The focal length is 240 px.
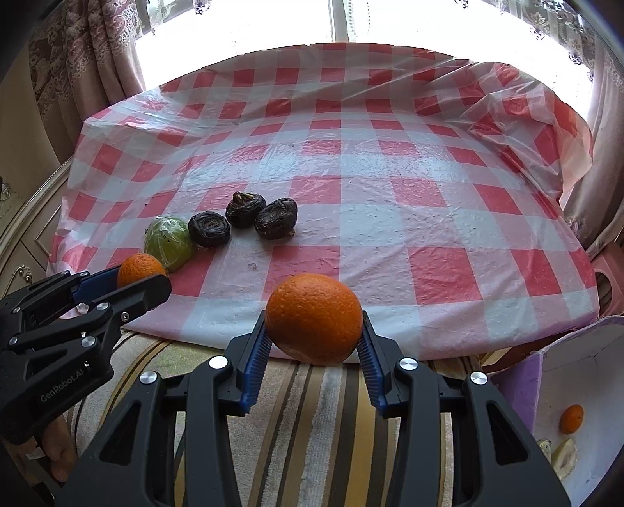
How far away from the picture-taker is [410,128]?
0.37 m

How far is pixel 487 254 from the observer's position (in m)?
0.18

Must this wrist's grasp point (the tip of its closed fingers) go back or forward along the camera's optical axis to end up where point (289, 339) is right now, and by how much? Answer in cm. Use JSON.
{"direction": "back", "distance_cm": 3.7}

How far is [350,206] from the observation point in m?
0.23

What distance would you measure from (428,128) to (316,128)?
213 mm

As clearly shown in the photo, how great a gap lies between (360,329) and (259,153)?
0.32 metres

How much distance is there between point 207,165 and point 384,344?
36.6cm

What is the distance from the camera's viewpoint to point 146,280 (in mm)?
111

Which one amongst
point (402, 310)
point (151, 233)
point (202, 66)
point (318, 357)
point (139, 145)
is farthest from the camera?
point (202, 66)

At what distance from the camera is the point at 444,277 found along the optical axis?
0.17 metres

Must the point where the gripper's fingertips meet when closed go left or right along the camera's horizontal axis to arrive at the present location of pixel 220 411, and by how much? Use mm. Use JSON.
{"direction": "left", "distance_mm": 32}

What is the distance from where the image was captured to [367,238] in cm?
20.2

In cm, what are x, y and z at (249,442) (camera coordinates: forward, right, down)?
(9.2, -3.3, 9.3)

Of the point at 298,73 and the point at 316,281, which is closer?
the point at 316,281

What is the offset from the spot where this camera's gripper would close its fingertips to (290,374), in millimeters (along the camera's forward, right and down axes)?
(7, -15, 35)

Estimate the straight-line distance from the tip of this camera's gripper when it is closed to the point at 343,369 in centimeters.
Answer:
3.9

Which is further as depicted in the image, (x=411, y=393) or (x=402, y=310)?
(x=402, y=310)

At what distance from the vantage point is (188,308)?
0.17 metres

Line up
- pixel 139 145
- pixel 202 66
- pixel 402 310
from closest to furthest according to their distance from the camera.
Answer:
pixel 402 310
pixel 139 145
pixel 202 66

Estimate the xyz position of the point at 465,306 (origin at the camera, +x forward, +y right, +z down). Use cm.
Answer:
(15.0, 11.2, 3.6)

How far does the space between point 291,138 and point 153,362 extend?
366 millimetres

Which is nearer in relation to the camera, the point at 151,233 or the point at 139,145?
the point at 151,233

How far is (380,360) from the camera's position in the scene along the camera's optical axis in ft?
0.26

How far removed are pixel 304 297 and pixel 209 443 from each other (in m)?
0.06

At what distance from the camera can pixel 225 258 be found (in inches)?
8.10

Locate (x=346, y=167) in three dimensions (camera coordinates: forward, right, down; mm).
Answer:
(281, 40, -114)

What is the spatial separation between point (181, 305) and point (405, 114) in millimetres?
534
